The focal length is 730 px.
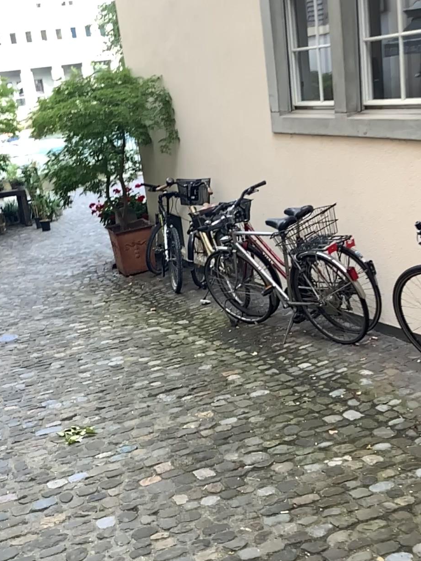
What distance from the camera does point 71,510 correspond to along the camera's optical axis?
10.5ft

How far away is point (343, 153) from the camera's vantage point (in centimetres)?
495

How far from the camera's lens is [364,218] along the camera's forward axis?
4.89 m

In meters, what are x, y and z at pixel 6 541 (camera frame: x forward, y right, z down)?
(3.00, -0.84, 1.08)

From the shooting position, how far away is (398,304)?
475 cm

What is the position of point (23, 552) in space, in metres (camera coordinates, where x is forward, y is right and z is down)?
(2.90, -0.74, 1.08)

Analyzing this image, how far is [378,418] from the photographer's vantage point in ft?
12.3

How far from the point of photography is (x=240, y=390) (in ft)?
14.5

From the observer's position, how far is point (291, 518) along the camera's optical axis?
2885mm

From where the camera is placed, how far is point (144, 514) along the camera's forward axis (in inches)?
121

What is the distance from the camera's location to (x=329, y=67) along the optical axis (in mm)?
4979

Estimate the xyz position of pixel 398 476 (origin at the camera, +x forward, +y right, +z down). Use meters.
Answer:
(3.11, 0.81, 0.84)
